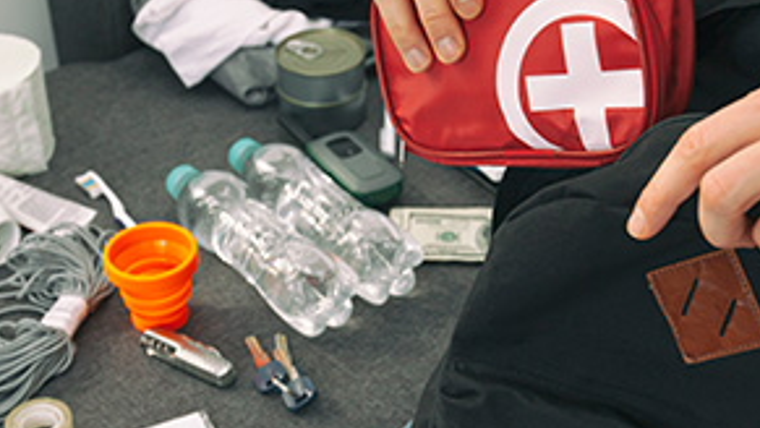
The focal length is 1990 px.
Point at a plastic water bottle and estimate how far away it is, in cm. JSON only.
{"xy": [330, 217], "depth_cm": 144.0}
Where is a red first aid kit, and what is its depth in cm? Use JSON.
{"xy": [552, 48], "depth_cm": 109.2}
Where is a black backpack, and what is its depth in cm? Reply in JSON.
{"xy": [716, 384], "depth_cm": 103.2}
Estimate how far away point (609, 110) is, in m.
1.094
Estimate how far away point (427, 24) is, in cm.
110.5
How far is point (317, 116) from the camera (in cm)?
153.1
